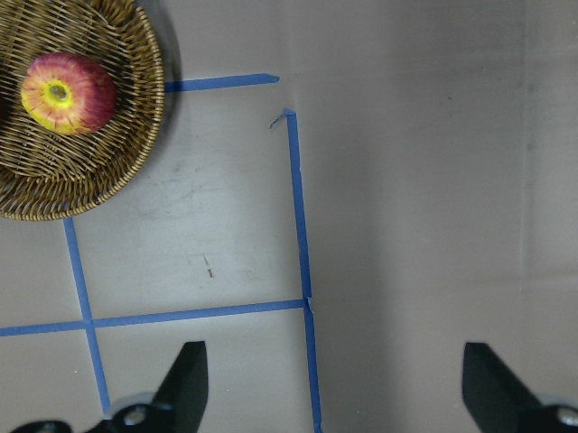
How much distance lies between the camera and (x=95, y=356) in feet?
1.494

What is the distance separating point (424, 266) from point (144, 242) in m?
0.297

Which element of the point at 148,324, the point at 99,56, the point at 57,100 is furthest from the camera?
the point at 148,324

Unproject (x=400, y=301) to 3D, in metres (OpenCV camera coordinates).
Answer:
(0.118, 0.095, 0.458)

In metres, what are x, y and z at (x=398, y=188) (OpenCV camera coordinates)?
(0.109, -0.028, 0.431)

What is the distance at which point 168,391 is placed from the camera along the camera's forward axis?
0.115m

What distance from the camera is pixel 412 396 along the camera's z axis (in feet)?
1.584

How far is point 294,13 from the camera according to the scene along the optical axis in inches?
15.46

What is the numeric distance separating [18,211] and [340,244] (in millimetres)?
311

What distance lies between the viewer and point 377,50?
0.402 meters

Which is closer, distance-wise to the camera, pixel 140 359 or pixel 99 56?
pixel 99 56

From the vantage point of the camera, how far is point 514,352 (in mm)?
477

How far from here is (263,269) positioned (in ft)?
1.453

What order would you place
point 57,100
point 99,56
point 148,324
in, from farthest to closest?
point 148,324 > point 99,56 > point 57,100

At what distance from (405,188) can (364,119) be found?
0.272ft

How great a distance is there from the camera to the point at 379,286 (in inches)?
17.83

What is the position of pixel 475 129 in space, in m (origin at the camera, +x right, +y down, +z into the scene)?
(0.184, -0.087, 0.422)

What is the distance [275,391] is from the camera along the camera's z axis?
0.474 m

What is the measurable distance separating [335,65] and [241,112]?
0.102m

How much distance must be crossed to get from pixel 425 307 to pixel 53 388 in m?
0.421

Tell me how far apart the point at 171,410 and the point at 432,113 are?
0.383 metres

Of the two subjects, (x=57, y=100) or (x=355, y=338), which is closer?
(x=57, y=100)
